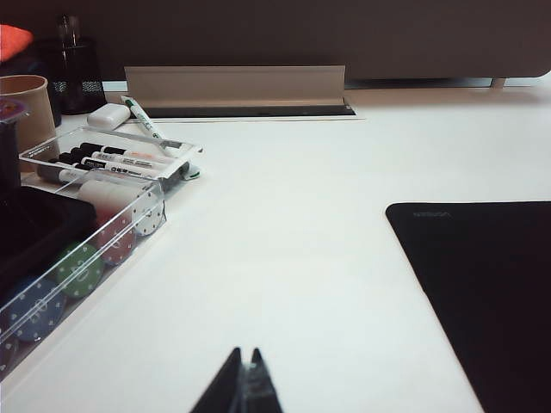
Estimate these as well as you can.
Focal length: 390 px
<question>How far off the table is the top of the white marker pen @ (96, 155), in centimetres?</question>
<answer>2.4</answer>
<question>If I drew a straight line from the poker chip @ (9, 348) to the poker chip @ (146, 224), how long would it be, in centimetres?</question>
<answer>13.6</answer>
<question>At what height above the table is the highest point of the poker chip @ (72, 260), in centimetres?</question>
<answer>4.4</answer>
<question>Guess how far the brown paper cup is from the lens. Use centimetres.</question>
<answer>42.6</answer>
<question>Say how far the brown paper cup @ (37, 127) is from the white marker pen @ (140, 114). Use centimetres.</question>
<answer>15.0</answer>
